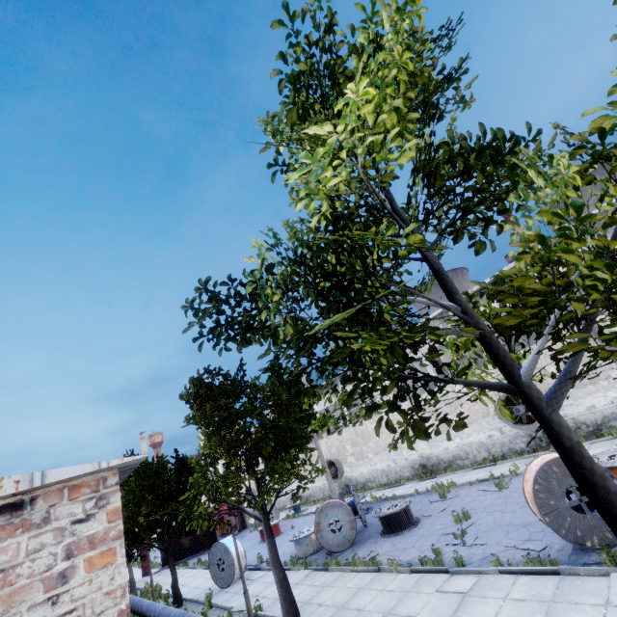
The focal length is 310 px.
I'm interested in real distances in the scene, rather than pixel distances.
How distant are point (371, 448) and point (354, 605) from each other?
59.6 ft

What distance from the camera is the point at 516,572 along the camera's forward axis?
309 inches

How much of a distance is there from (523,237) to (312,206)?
273 cm

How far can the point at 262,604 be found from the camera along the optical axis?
11562mm

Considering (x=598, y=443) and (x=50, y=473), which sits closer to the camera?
(x=50, y=473)

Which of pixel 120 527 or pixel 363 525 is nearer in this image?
pixel 120 527

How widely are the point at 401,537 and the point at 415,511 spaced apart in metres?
3.27

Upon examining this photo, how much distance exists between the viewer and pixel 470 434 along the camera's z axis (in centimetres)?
2072

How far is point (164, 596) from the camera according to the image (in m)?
18.5

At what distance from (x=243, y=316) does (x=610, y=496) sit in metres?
4.65

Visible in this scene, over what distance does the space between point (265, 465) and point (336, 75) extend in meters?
12.5

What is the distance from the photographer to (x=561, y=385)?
12.0ft

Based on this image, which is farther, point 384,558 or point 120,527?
point 384,558

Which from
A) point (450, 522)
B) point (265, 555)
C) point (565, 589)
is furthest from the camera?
point (265, 555)

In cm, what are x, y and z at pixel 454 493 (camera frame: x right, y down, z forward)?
(783, 989, 1653)

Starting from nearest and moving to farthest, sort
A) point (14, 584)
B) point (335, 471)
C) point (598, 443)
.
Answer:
point (14, 584), point (598, 443), point (335, 471)

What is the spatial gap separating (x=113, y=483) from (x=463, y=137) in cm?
660

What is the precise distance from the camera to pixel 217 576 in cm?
1652

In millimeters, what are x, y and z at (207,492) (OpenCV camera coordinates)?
(-3125, 5697, 9570)

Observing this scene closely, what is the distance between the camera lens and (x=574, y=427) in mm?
16734

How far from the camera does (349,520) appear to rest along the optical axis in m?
15.1

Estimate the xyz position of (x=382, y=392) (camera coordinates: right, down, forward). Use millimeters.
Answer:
(955, 1093, 3996)

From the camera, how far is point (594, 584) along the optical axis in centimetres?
652
